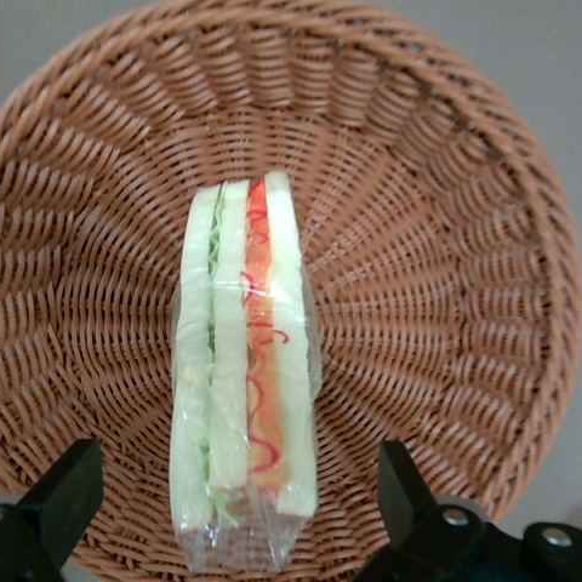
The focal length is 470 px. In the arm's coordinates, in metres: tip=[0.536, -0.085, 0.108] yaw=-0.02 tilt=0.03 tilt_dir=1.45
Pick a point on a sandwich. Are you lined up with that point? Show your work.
Sandwich: at (246, 365)
Spot straight below the gripper: (243, 447)
Error right in the picture ≈ 0.001 m
Error up in the picture ≈ 0.029 m
Picture right, in the arm's axes = (cos(yaw), sin(yaw)) = (cos(-0.02), sin(-0.02)) = (1.000, -0.020)
Picture up, in the arm's axes = (-sin(yaw), cos(yaw)) = (0.020, 1.000)
Move = error right × picture right + error up × picture up = 0.001 × (1.000, -0.020) + 0.029 × (0.020, 1.000) = (0.002, 0.029) m
Goal = tip + move = (0.536, -0.085) + (0.002, 0.029) = (0.538, -0.056) m
Distance to move = √(0.002² + 0.029²) = 0.029 m
Lined up (within 0.02 m)? 0.029 ≥ 0.02, so no
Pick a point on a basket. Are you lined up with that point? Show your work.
Basket: at (457, 220)
Spot straight below the gripper: (243, 447)
Error right in the picture ≈ 0.103 m
Error up in the picture ≈ 0.079 m
Picture right, in the arm's axes = (cos(yaw), sin(yaw)) = (cos(-0.02), sin(-0.02)) = (1.000, -0.020)
Picture up, in the arm's axes = (-sin(yaw), cos(yaw)) = (0.020, 1.000)
Move = error right × picture right + error up × picture up = 0.103 × (1.000, -0.020) + 0.079 × (0.020, 1.000) = (0.105, 0.077) m
Goal = tip + move = (0.536, -0.085) + (0.105, 0.077) = (0.641, -0.008) m
Distance to move = √(0.105² + 0.077²) = 0.130 m
Lined up (within 0.02 m)? 0.130 ≥ 0.02, so no
